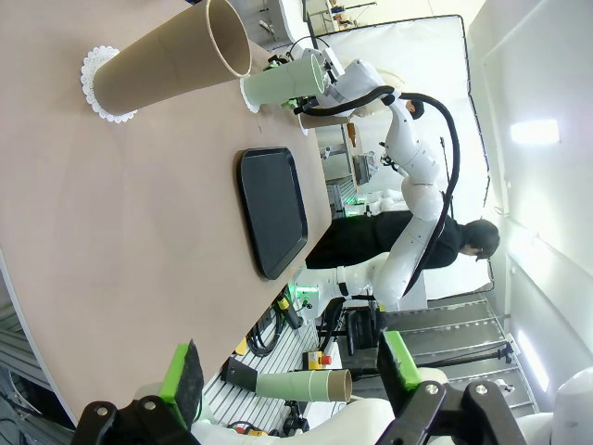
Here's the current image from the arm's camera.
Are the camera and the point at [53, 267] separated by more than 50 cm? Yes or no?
no
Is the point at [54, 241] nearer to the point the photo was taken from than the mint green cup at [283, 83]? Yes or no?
yes
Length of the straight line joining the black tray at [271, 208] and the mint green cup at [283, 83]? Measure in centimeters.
27 cm
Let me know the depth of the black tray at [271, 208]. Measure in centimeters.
72 cm
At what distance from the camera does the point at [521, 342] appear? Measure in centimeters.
345 cm
